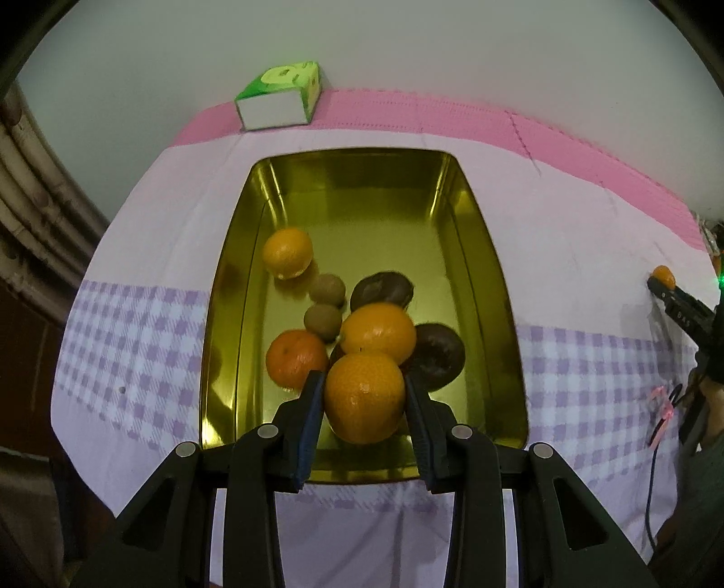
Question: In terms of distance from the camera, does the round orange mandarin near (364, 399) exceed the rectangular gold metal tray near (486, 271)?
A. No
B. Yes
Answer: A

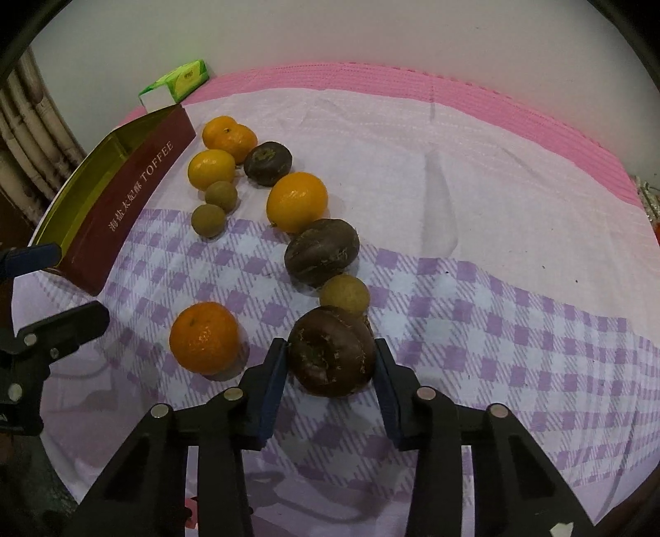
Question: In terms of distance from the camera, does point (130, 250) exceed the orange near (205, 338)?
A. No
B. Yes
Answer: B

